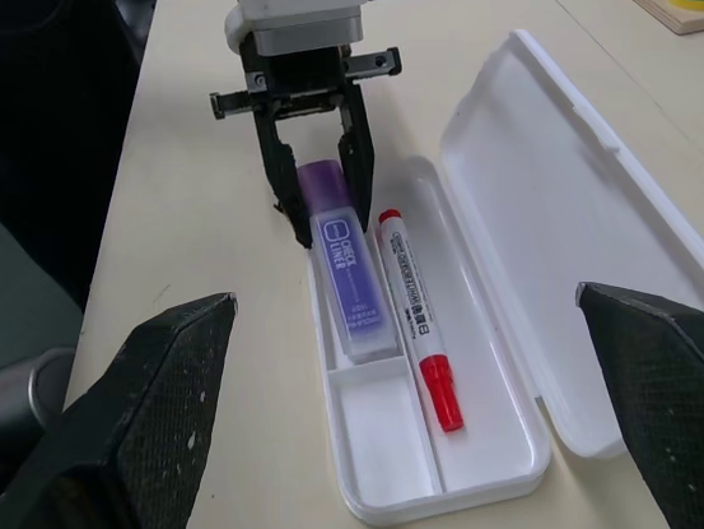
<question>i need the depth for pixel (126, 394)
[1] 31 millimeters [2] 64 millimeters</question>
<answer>2</answer>
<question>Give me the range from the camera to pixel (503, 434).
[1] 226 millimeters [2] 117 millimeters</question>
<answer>1</answer>
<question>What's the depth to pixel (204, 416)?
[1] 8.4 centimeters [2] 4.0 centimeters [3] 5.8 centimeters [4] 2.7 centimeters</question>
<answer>1</answer>
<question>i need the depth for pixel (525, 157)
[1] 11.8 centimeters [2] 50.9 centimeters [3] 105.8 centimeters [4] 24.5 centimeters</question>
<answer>4</answer>
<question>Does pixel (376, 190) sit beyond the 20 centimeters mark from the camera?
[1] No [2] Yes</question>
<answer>2</answer>
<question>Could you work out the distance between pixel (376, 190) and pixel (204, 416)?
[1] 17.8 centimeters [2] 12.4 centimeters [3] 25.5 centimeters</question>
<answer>3</answer>
